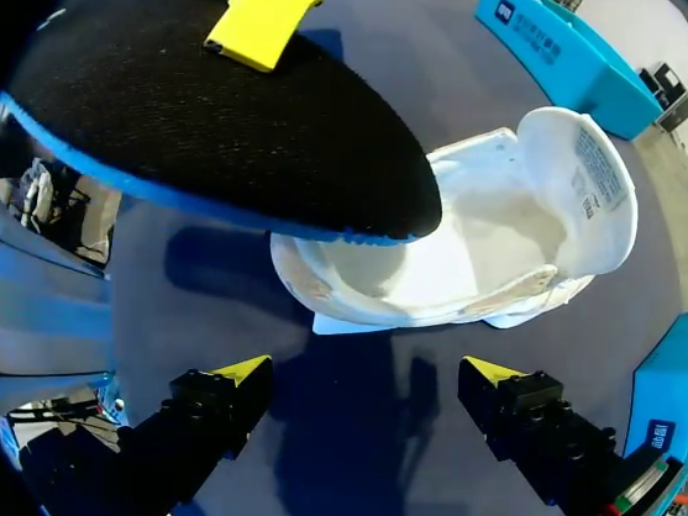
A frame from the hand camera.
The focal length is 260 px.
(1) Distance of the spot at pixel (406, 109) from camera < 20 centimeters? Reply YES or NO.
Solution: NO.
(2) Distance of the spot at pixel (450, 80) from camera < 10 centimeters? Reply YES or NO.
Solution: NO.
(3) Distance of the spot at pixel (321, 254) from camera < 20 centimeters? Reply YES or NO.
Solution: YES.
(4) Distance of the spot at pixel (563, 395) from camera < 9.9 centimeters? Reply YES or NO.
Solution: NO.
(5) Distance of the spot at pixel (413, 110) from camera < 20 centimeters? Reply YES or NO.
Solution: NO.
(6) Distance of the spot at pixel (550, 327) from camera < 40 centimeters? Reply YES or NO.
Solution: YES.
